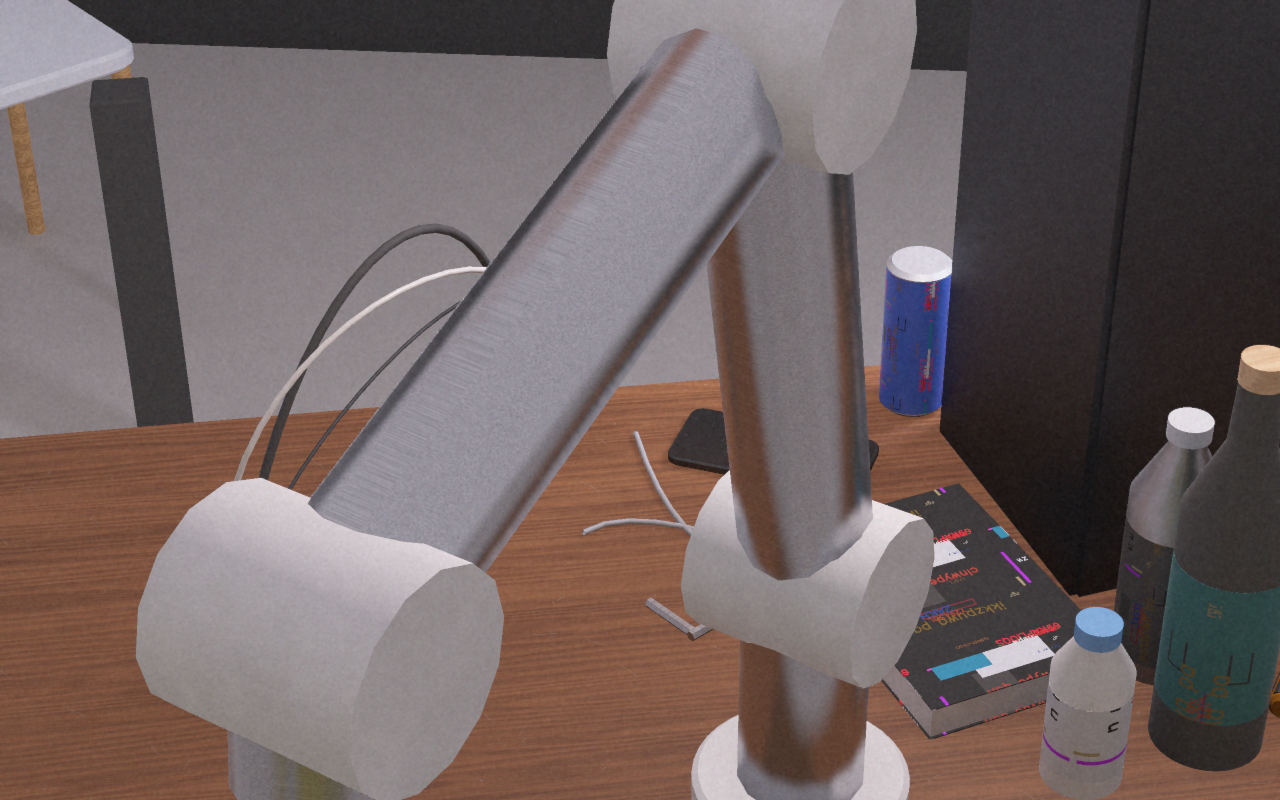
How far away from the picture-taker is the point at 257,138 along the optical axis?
4.116 meters

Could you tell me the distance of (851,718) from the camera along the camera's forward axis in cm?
146.7

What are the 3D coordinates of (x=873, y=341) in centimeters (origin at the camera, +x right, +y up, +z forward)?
(34.9, 8.7, 355.4)

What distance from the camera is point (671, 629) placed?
5.598 ft

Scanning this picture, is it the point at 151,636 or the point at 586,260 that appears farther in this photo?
the point at 586,260

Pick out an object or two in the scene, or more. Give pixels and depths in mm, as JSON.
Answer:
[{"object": "hex key", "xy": [677, 620], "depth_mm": 1704}]

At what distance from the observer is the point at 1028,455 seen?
1.759 m

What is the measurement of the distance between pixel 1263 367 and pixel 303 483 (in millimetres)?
772

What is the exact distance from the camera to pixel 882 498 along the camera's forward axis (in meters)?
1.838

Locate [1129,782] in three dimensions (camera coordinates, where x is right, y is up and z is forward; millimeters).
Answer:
(323, -252, 1570)

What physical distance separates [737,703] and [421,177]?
2464 millimetres

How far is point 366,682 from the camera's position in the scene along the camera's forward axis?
0.954 meters

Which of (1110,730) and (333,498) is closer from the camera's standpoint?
(333,498)

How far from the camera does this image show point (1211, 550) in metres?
1.488

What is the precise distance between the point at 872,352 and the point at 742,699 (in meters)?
2.079

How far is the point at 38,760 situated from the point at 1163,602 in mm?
765

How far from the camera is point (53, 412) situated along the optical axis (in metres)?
3.410

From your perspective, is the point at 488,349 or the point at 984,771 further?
the point at 984,771
